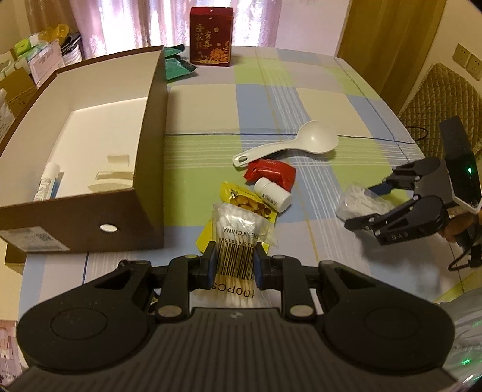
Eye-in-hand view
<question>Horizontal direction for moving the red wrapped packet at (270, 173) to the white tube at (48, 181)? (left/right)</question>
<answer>Left.</answer>
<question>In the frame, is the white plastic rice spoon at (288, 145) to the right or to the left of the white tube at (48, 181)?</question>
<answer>Right.</answer>
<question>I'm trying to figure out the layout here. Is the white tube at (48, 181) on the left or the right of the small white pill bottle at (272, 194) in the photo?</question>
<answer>Left.</answer>
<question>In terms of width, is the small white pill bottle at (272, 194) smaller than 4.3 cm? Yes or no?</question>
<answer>Yes.</answer>
